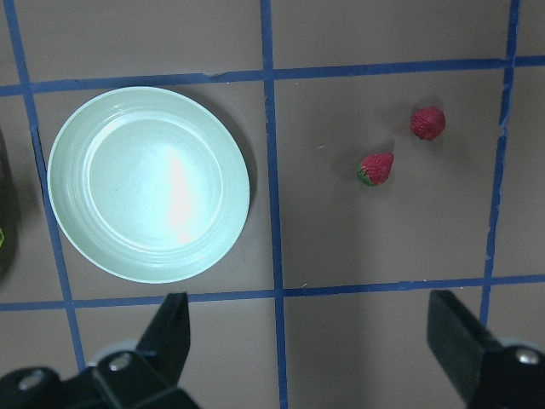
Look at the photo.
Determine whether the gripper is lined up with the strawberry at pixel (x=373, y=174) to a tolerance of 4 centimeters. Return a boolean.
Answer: False
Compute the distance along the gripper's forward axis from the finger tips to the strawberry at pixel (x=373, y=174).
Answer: About 0.247 meters
